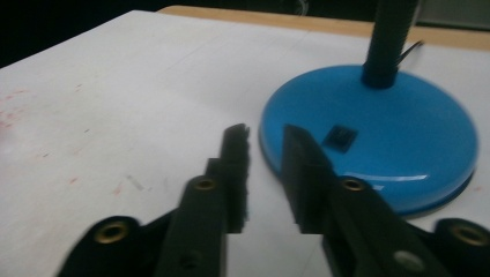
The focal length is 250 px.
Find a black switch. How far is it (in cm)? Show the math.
Position in the image: (339, 137)
Edges: (328, 133), (351, 143)
Size in the image = √((351 - 328)² + (143 - 133)²) = 25 px
True size ≈ 1.5 cm
Depth = focal length · true size / size in the image = 250 · 1.5 / 25 = 15.0 cm
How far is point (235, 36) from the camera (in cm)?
36.3
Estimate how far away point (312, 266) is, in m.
0.130
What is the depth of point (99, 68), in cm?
33.8
